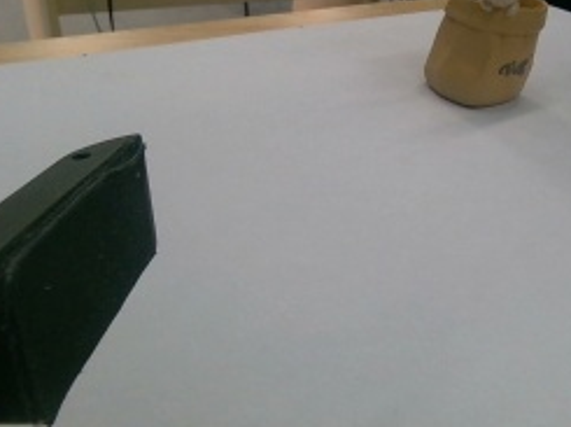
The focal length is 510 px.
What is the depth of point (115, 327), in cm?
18.3
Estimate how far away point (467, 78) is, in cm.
37.6
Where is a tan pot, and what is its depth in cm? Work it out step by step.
Position in the image: (481, 57)
Endpoints: (439, 30), (532, 61)
Span in the image = √((532 - 439)² + (61 - 30)²) = 98 px
Real span ≈ 7.5 cm
Distance = focal length · real span / span in the image = 510 · 7.5 / 98 = 39.0 cm
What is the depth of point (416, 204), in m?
0.273
